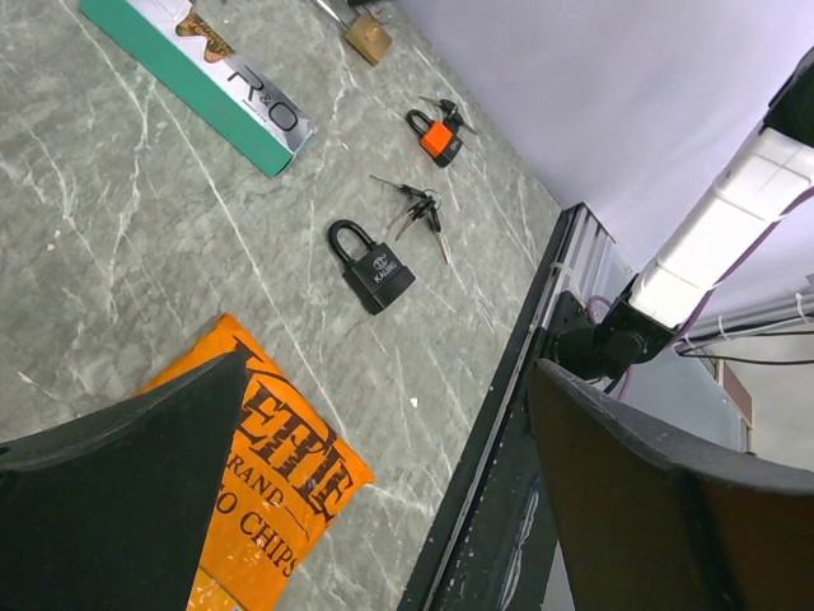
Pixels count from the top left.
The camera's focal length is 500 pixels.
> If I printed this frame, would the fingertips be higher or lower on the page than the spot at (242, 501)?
higher
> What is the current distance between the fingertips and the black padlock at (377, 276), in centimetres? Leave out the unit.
30.0
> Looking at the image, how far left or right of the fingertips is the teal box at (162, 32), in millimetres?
179 to the left
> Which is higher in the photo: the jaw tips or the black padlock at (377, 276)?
the black padlock at (377, 276)
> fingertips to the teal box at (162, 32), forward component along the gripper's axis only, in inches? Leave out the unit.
12.1
